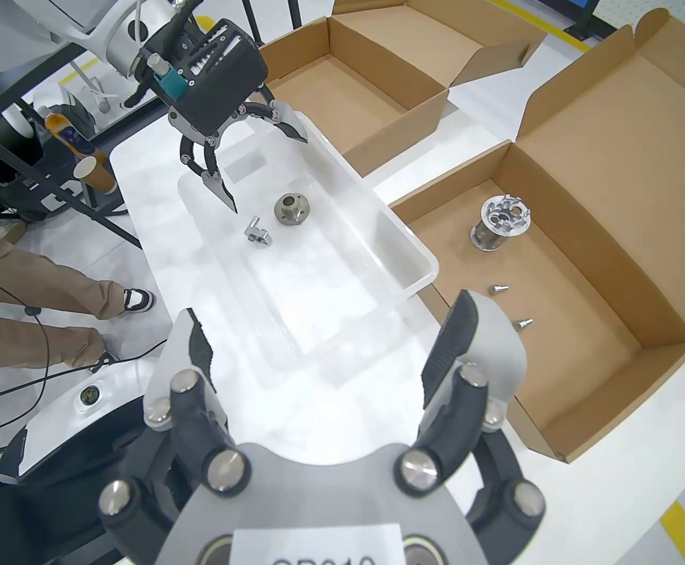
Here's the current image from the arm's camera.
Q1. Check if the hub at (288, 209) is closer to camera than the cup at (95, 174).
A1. Yes.

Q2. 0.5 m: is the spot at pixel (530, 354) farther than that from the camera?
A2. No.

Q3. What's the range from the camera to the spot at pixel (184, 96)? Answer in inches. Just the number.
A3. 6.3

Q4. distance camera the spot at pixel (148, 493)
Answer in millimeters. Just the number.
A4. 63

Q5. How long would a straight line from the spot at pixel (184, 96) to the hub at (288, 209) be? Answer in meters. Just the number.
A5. 0.229

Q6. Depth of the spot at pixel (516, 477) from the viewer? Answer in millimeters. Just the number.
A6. 67

